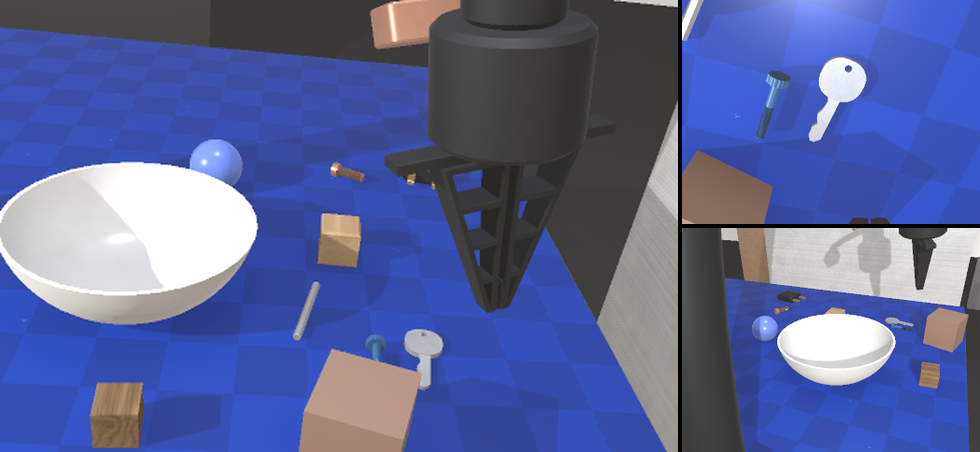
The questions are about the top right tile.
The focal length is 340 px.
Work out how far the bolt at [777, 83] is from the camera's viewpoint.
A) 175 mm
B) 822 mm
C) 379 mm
A
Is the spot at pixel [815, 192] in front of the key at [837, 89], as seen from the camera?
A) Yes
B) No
B
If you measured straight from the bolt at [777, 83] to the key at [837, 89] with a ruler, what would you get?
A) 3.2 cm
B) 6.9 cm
A
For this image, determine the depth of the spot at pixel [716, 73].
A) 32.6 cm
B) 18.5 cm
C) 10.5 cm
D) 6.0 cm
B
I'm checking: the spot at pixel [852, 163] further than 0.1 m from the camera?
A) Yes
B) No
A
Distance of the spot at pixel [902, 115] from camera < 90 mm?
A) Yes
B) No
B
